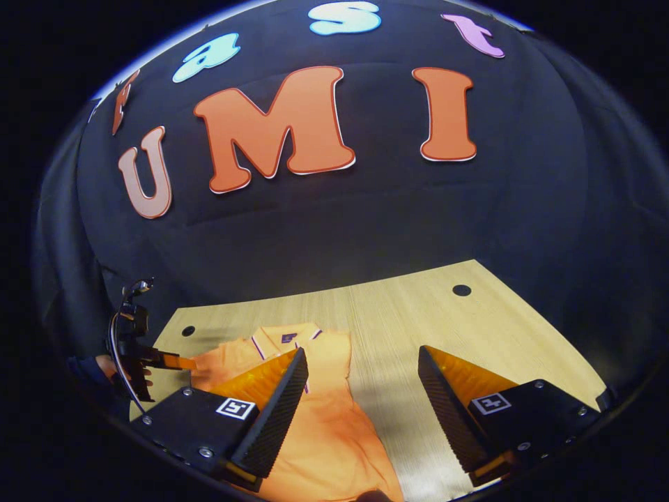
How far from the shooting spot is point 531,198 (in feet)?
1.588

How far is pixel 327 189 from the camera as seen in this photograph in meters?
0.495

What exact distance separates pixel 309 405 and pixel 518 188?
0.811m

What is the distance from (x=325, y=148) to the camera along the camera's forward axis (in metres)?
0.439

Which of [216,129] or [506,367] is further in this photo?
[216,129]

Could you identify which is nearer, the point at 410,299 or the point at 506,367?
the point at 506,367

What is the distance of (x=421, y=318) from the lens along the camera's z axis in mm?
453

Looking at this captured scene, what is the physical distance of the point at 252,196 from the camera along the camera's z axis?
1.619ft

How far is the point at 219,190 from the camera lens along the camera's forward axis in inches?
18.71

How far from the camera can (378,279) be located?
64.5 cm

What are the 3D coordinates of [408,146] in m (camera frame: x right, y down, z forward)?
(0.162, -0.275, 0.441)

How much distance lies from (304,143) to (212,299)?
2.005ft

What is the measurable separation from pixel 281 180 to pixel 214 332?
0.488m

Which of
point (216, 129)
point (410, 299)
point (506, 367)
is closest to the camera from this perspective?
point (506, 367)

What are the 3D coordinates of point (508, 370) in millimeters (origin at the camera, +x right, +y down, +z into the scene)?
(297, 237, 246)

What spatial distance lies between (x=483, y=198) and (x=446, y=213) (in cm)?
13.2

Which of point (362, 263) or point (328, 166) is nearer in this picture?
point (328, 166)

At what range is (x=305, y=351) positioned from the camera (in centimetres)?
41.4

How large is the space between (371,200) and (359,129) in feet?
0.633

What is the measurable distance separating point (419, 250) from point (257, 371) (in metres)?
0.572

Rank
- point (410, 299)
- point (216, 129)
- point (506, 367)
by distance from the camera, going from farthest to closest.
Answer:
1. point (410, 299)
2. point (216, 129)
3. point (506, 367)

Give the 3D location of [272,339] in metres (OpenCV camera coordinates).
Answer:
(-0.148, 0.231, 0.474)

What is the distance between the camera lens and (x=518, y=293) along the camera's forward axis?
600mm
